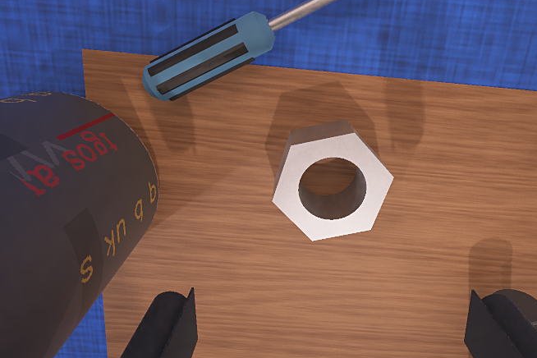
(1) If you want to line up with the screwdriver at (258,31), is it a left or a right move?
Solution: Pretty sure it's left.
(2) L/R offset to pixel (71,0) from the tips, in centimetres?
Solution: I'd say 9.1 cm left.
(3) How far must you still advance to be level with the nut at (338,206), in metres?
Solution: Around 0.042 m to go.
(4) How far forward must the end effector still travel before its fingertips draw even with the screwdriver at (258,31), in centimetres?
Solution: Something like 3.5 cm.
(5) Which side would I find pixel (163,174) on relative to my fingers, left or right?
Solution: It's left for pixel (163,174).
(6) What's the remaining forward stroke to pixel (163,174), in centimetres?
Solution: Something like 5.2 cm.
